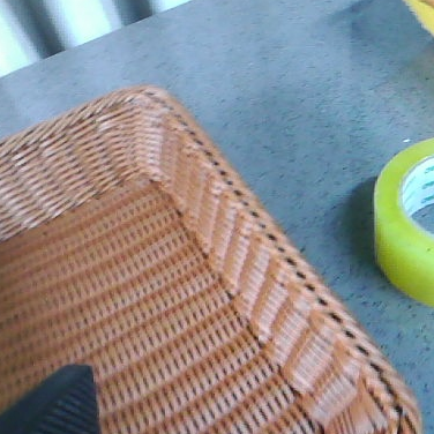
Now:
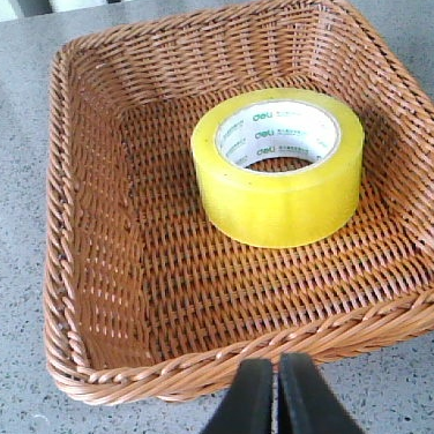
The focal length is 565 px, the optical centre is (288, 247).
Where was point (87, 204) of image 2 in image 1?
out of view
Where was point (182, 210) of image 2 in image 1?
hidden
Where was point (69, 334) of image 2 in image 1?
out of view
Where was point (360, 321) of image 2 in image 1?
out of view
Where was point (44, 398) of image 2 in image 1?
out of view
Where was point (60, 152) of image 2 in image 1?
out of view
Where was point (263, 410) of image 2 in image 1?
on the gripper
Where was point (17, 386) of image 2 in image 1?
out of view
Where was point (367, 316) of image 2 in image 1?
out of view
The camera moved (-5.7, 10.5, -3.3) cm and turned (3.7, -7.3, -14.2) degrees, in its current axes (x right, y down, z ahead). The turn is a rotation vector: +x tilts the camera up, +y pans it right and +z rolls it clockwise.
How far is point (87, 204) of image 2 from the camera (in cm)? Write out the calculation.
In image 1: out of view, so can't triangulate
Estimated depth ≈ 33.8 cm
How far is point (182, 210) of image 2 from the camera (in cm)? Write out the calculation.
In image 1: hidden, so can't triangulate
Estimated depth ≈ 39.0 cm
